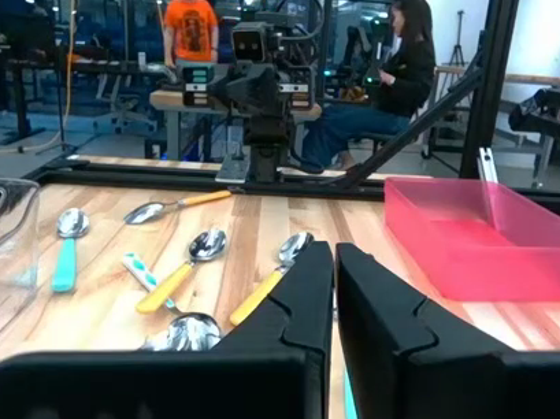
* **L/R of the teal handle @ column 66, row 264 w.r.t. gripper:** left
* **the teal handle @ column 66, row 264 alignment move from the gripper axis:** left 25 cm / down 18 cm
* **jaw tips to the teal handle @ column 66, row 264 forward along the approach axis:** 31 cm
